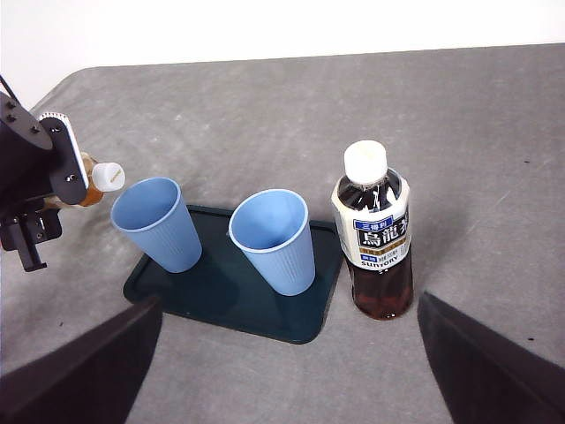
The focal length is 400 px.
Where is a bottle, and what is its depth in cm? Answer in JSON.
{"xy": [369, 198], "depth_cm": 30.0}
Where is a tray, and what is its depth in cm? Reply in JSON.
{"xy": [222, 291], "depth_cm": 48.1}
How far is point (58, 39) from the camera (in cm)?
91.4
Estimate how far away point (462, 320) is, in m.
0.101
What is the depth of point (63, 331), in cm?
49.9
